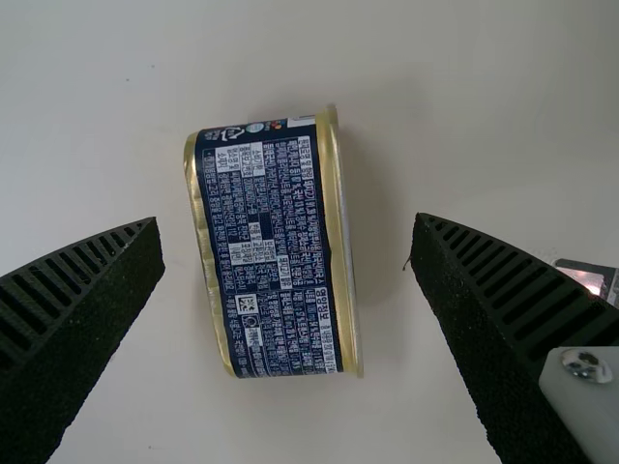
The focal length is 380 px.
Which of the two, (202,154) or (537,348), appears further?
(202,154)

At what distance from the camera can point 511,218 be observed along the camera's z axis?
7.01 inches

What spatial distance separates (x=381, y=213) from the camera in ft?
0.579

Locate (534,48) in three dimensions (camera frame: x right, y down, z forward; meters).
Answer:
(0.097, -0.080, 0.163)

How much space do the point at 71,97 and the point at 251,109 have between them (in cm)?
7.9

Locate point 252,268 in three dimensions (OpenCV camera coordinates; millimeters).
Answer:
(-19, 12, 125)

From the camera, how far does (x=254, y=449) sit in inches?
7.87

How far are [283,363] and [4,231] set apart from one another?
14.7 centimetres

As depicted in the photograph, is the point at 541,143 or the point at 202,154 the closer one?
the point at 202,154

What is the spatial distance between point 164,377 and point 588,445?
0.183 meters

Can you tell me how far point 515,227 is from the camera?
0.587 feet

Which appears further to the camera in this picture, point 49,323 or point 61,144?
point 61,144

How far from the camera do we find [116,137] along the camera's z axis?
6.60 inches

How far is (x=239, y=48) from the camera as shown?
161 mm

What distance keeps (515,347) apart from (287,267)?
7.1cm

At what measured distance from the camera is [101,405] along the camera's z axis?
0.635 feet

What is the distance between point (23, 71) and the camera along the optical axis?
162mm

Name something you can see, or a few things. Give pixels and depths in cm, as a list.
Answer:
- can (266, 251): 12.3 cm
